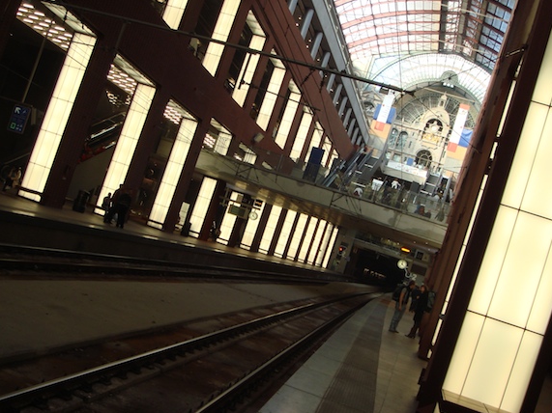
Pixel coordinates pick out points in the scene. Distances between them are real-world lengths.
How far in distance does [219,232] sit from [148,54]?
20.3 m

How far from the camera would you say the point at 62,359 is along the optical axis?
8.09 meters

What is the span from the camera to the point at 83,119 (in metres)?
22.0

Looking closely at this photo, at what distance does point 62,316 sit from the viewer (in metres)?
9.99

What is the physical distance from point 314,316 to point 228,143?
14.9 m

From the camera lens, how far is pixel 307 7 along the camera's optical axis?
42.4 meters

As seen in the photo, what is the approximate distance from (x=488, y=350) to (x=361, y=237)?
59.5 metres

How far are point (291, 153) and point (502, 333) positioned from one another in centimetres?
4136

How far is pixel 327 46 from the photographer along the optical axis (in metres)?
48.2

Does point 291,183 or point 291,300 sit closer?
point 291,300

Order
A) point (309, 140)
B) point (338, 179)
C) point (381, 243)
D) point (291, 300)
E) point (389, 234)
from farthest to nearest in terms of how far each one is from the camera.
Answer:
point (381, 243)
point (309, 140)
point (389, 234)
point (338, 179)
point (291, 300)

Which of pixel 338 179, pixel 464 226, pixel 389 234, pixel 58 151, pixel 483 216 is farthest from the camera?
pixel 389 234

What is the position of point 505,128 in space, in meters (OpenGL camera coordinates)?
(3.43, 1.16, -9.53)

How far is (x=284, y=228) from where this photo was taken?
2201 inches

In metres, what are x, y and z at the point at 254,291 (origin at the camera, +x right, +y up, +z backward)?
(-0.84, -3.38, -25.16)

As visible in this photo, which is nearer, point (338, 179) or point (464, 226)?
point (464, 226)

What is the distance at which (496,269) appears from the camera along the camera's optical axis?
942 centimetres

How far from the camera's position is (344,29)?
6923 centimetres

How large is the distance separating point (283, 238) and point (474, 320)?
4658 cm

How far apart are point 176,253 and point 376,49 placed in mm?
59851

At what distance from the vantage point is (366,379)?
11.8 m

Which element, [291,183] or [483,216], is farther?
[291,183]

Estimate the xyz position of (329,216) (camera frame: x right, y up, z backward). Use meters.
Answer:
(3.95, -0.75, -47.40)
